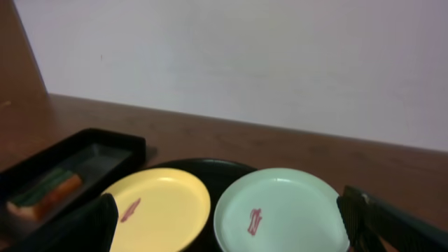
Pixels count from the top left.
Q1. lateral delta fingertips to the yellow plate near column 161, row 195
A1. left: 10.6cm

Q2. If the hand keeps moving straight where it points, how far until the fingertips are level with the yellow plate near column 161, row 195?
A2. about 23.4cm

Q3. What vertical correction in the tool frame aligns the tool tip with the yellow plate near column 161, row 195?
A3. down: 20.3cm

